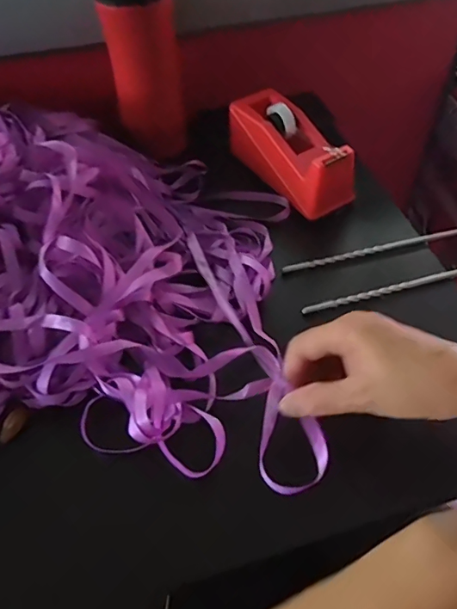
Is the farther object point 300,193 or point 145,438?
point 300,193

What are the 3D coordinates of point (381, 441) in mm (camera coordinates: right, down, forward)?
(105, 94, 340)

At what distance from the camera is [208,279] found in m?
0.426

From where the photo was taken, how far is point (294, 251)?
19.65 inches

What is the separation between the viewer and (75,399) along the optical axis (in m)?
0.378

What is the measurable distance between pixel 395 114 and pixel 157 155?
18.21 inches

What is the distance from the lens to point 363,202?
0.503 meters

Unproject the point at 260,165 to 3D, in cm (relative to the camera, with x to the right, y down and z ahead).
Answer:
(3.4, -14.9, 52.0)

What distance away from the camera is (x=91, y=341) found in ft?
1.192

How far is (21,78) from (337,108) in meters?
0.535

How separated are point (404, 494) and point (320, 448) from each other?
6.0 cm

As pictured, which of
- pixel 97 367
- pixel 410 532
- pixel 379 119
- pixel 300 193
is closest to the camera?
pixel 410 532

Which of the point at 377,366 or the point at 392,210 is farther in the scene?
the point at 392,210

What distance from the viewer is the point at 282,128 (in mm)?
496

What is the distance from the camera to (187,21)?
1.717ft

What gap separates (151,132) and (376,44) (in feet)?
1.421

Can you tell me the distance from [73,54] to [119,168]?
168 millimetres

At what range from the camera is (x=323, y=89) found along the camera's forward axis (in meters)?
0.840

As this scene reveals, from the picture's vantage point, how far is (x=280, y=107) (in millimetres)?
495

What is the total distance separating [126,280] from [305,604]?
0.260 metres

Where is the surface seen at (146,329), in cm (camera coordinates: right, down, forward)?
(-6.5, 1.9, 39.3)

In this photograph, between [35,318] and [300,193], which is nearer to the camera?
[35,318]

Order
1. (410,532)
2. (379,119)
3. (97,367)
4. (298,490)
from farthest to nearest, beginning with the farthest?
(379,119) > (97,367) > (298,490) > (410,532)
